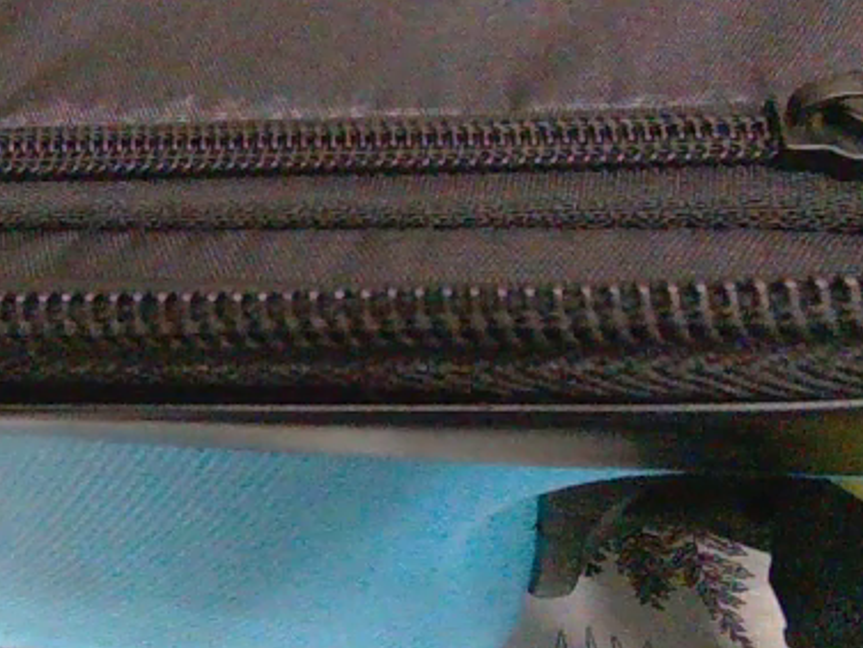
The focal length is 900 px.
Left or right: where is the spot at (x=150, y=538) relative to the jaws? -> Left.
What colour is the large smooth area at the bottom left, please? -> Bright light blue
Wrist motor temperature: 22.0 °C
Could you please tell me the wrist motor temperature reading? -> 22.0 °C
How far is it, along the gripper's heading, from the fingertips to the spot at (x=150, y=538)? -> 0.009 metres.
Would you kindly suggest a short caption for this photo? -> Close-up of zips on fabric
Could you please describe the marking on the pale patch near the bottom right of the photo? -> It has dark, leafy shapes on it, like sprigs of a plant.
